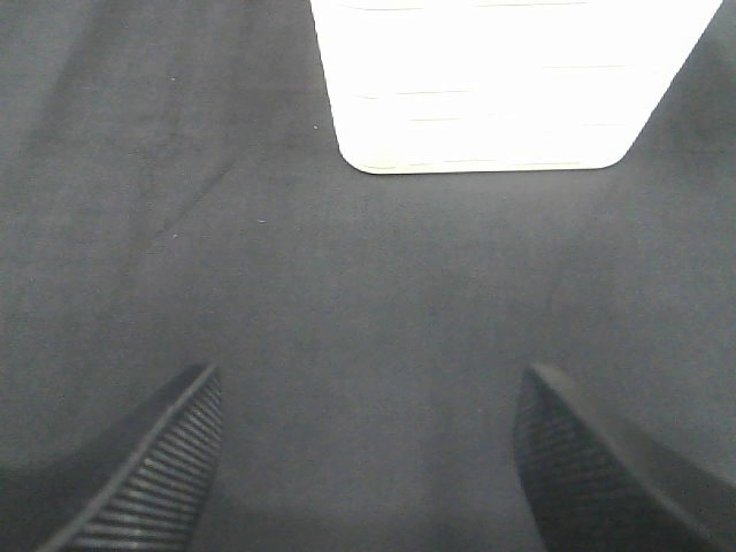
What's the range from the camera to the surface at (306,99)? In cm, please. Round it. around 47 centimetres
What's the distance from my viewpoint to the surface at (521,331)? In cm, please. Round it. around 36 centimetres
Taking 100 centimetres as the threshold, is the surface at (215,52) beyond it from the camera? no
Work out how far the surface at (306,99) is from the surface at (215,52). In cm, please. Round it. around 10 centimetres
